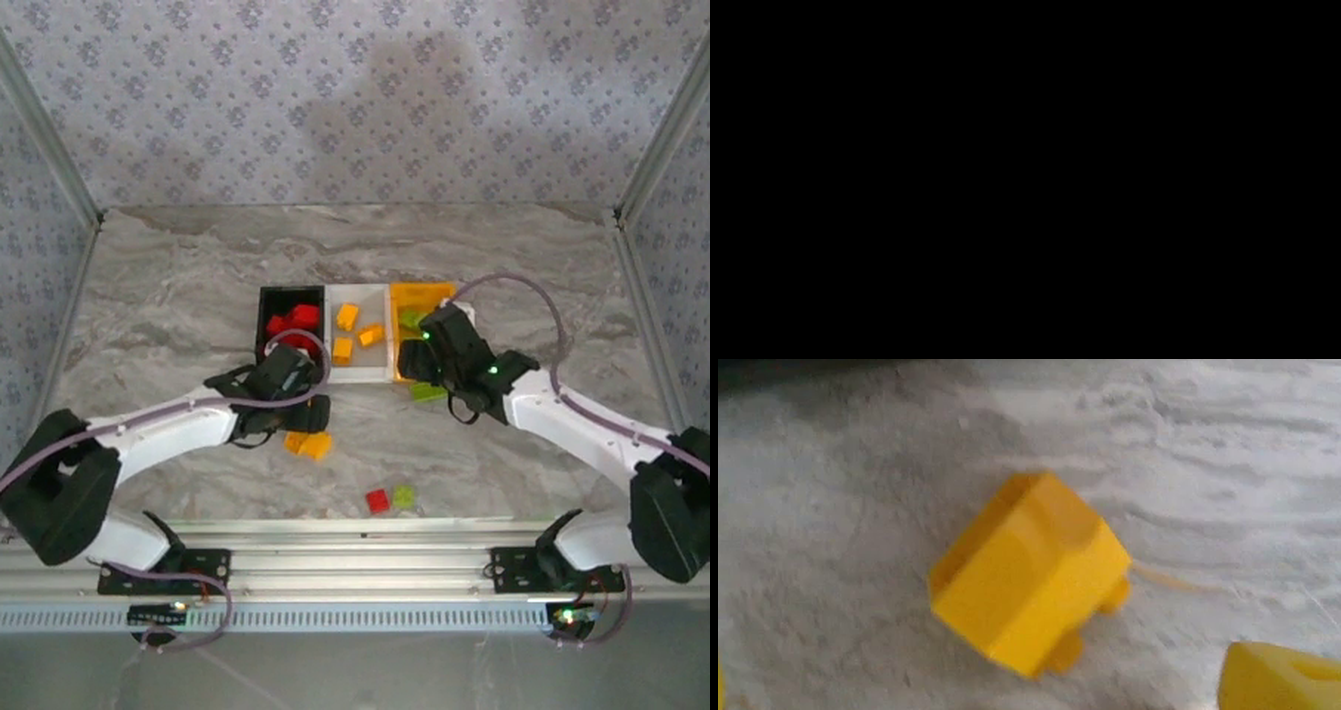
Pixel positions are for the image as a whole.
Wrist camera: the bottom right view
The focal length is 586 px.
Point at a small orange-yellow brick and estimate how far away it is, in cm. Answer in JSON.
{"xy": [1029, 572], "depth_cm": 10.1}
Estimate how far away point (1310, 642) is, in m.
0.138
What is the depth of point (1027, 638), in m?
0.104
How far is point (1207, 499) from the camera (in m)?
0.137
